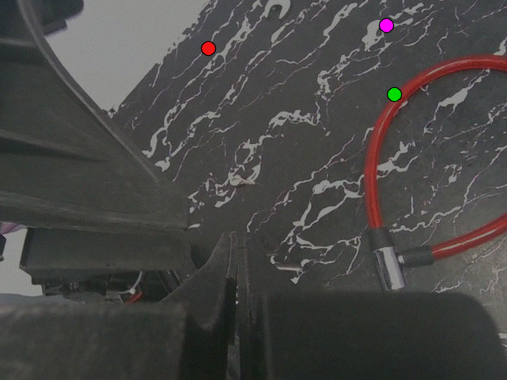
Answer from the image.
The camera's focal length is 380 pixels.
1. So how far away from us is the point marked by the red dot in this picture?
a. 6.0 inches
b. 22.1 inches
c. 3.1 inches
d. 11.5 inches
b
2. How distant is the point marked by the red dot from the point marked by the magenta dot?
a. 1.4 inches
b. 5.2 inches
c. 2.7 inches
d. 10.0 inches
d
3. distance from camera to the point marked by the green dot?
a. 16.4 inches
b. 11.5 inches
a
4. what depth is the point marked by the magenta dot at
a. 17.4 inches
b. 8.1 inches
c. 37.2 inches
a
